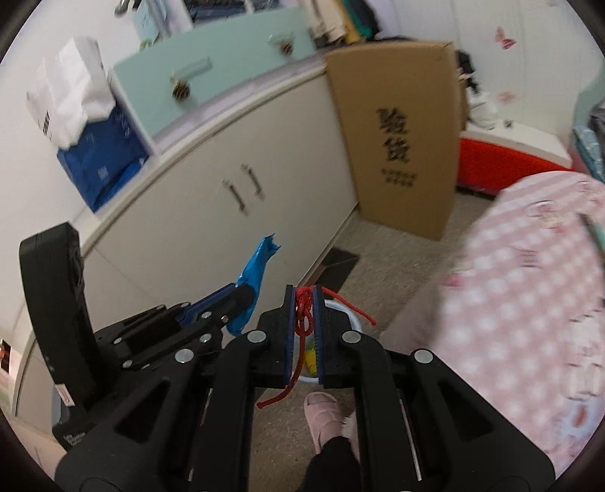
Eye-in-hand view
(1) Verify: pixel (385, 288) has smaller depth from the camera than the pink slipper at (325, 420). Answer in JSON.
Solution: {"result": false}
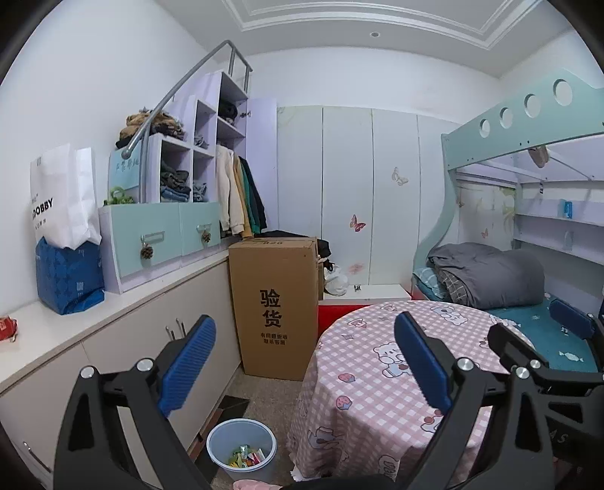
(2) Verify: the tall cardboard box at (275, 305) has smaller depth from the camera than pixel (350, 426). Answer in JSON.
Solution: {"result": false}
